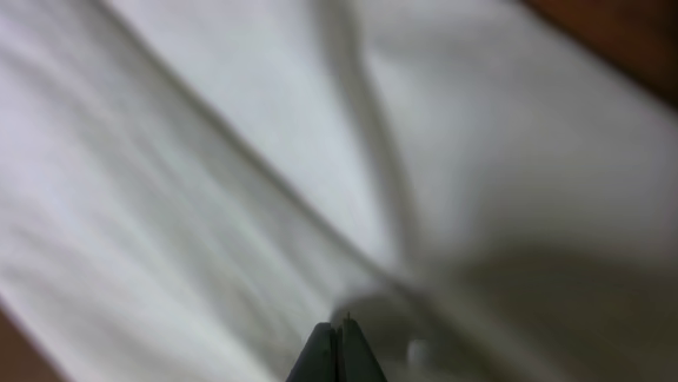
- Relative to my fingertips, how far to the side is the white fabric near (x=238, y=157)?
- left: 28 millimetres
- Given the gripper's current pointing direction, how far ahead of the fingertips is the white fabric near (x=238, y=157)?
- about 36 millimetres
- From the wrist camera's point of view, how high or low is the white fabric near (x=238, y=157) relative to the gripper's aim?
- up: 39 millimetres
